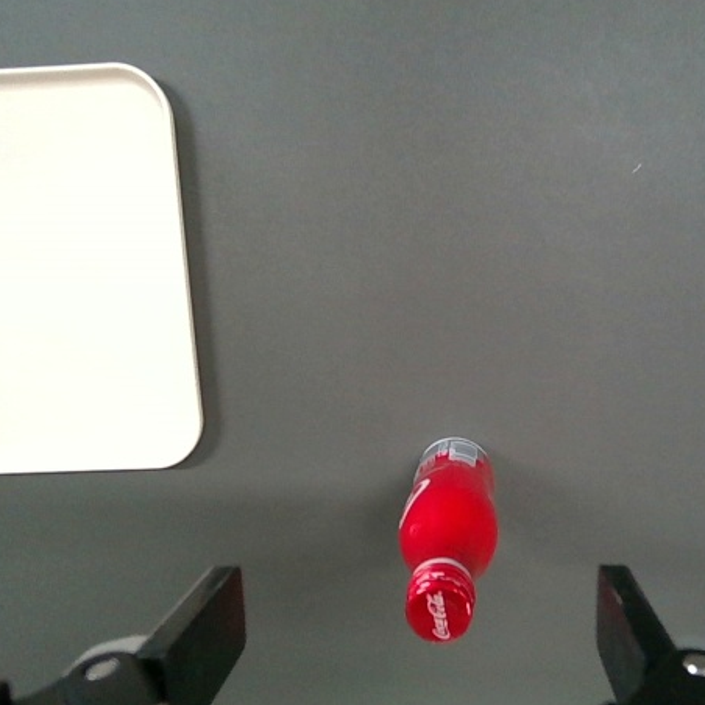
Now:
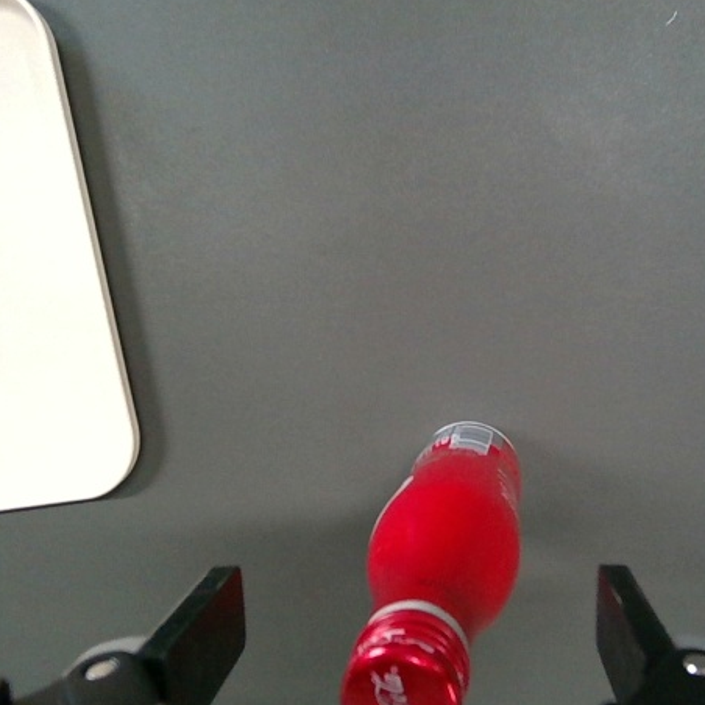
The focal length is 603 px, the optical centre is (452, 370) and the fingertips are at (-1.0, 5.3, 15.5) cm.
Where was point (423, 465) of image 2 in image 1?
[432, 471]
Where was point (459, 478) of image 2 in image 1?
[461, 484]
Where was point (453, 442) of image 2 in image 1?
[450, 454]
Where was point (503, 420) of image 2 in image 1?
[483, 438]
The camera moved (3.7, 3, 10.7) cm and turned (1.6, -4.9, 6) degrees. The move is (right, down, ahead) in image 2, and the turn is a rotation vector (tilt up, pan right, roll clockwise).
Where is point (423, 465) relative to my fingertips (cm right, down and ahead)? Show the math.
In image 1: (432, 471)
Lens distortion: small
With the camera's turn undone = (432, 471) rotated by (-1.6, 4.9, -6) degrees = (495, 487)
Disparity in x = 495 − 423 = 72 px
Pixels from centre = 495 − 452 = 43 px
Depth = (focal length × move right − pixels from centre × move ahead) / disparity = (603 × 3.7 − 43 × 10.7) / 72 = (2231.1 − 460.1) / 72 = 1771 / 72 = 24.6 cm
Right of the camera = (x − centre x) × depth / focal length = (423 − 452) × 24.6 / 603 = -1.2 cm
Down from the camera = (y − centre y) × depth / focal length = (465 − 370) × 24.6 / 603 = 3.9 cm
Offset = (right, down, depth) − fingertips = (-1.2, 3.9, 24.6) − (-1.0, 5.3, 15.5) = (-0.2, -1.4, 9.1) cm
Would the fingertips close on that exact spot? no
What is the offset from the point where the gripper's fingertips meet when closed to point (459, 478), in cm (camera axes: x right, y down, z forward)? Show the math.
In image 1: (461, 484)
Lens distortion: small
With the camera's turn undone = (461, 484) rotated by (-1.6, 4.9, -6) degrees = (526, 498)
Disparity in x = 526 − 459 = 67 px
Pixels from centre = 526 − 452 = 74 px
Depth = (focal length × move right − pixels from centre × move ahead) / disparity = (603 × 3.7 − 74 × 10.7) / 67 = (2231.1 − 791.8) / 67 = 1439.3 / 67 = 21.5 cm
Right of the camera = (x − centre x) × depth / focal length = (459 − 452) × 21.5 / 603 = 0.2 cm
Down from the camera = (y − centre y) × depth / focal length = (478 − 370) × 21.5 / 603 = 3.9 cm
Offset = (right, down, depth) − fingertips = (0.2, 3.9, 21.5) − (-1.0, 5.3, 15.5) = (1.2, -1.4, 6.0) cm
Would the fingertips close on that exact spot? no
